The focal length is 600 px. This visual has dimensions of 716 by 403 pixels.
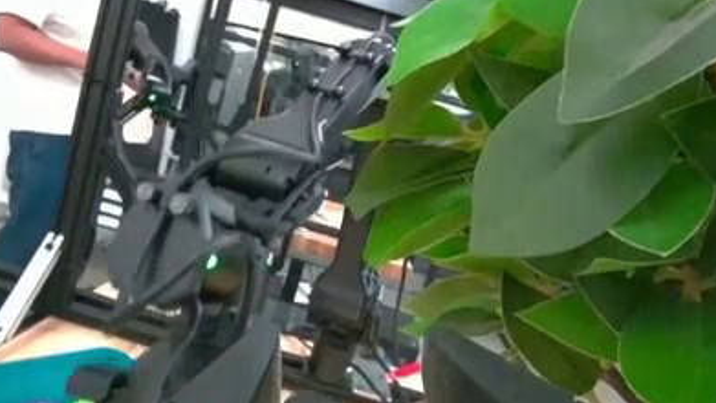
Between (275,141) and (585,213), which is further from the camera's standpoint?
(275,141)

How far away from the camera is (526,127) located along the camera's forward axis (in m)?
0.110

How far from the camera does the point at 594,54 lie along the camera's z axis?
0.298ft

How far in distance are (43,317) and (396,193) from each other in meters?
0.686

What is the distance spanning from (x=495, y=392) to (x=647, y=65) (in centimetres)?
5.0

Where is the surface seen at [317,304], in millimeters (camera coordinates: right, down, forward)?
(-49, 123, 703)

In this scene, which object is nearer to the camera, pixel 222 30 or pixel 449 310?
pixel 449 310

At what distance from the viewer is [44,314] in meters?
0.708

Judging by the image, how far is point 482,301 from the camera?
171mm

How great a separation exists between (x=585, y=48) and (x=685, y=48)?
0.013 m

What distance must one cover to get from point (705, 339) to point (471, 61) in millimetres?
76

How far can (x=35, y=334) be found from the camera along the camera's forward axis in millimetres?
663

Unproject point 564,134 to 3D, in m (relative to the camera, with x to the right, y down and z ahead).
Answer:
(0.035, -0.011, 0.106)

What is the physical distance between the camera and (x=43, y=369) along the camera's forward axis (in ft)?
1.616

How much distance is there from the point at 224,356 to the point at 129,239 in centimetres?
26.3

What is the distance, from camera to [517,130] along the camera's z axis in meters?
0.110

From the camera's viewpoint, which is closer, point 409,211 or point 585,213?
point 585,213

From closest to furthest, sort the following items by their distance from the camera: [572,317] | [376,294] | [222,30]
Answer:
[572,317]
[376,294]
[222,30]

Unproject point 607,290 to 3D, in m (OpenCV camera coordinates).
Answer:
(0.047, 0.017, 0.116)

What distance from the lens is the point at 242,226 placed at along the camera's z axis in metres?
0.369

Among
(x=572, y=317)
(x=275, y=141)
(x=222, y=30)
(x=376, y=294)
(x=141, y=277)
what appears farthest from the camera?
(x=222, y=30)

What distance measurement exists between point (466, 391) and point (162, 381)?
12.55 inches

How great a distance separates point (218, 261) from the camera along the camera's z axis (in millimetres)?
333
